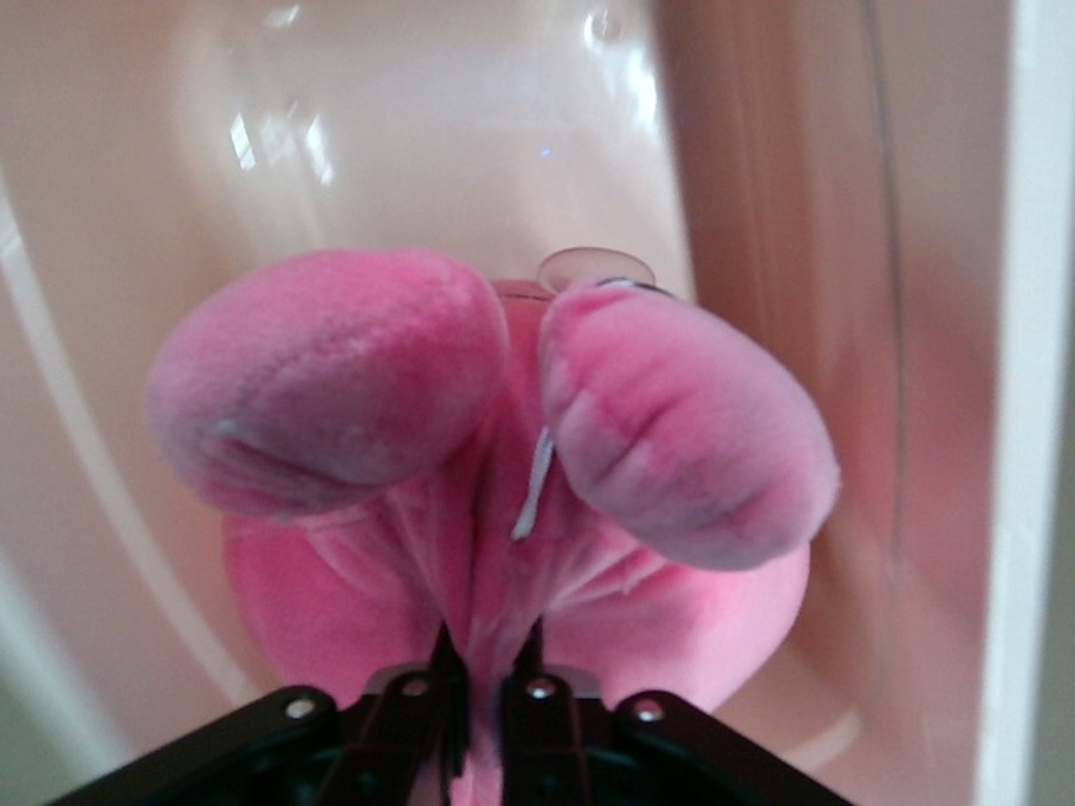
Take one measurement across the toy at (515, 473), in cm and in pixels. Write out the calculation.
True size ≈ 13.4 cm
Edges: (240, 608), (763, 352)
Size in pixels = √((763 - 240)² + (608 - 352)²) = 582 px
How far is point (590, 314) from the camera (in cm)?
14.0
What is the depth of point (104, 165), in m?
0.230
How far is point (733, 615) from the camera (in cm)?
15.9
